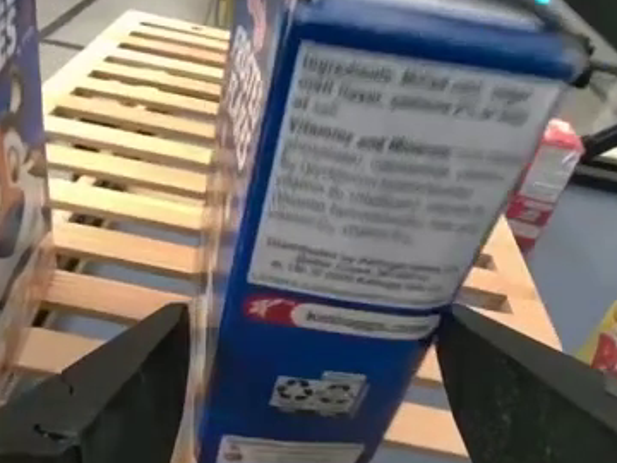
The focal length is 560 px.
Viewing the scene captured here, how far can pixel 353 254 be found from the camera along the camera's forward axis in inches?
3.55

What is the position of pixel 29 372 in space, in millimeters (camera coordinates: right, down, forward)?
(-79, 40, 152)

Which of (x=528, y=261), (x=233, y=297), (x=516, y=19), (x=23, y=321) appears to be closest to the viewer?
(x=516, y=19)

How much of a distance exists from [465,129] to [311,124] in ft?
0.07

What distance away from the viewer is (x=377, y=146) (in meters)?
0.08

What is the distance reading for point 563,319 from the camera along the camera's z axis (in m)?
0.51

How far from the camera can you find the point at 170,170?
0.820 feet

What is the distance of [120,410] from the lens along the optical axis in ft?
0.22

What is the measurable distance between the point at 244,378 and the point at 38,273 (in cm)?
8.9

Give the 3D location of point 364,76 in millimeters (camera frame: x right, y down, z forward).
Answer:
(7, -20, 72)

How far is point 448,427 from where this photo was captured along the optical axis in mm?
173

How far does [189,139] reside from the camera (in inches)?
11.26

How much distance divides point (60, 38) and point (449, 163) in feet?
10.92

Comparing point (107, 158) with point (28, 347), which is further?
point (107, 158)

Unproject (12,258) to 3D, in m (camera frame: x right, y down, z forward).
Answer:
(-0.076, 0.007, 0.137)

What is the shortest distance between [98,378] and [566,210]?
706mm

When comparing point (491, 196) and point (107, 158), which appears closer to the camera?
point (491, 196)

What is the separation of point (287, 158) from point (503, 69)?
30mm

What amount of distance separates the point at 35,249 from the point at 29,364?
3.3 centimetres

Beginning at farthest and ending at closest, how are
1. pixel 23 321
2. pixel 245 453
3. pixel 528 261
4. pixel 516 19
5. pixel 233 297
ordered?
pixel 528 261 > pixel 23 321 > pixel 245 453 > pixel 233 297 > pixel 516 19

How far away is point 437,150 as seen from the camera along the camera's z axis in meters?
0.08

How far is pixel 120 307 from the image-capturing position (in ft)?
0.57

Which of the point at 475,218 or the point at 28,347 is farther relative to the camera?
the point at 28,347
